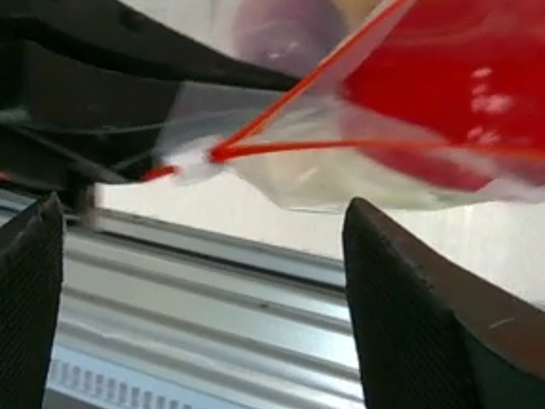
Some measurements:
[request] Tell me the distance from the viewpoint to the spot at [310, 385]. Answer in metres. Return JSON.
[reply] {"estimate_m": 0.516}
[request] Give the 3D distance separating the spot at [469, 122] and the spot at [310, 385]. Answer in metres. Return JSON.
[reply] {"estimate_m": 0.280}
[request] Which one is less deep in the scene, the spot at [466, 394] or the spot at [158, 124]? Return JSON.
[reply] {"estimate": "spot at [466, 394]"}
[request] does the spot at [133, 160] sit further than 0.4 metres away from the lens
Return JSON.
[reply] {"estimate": false}
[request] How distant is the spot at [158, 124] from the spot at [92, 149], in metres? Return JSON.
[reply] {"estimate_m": 0.024}
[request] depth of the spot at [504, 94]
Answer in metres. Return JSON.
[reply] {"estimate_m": 0.283}
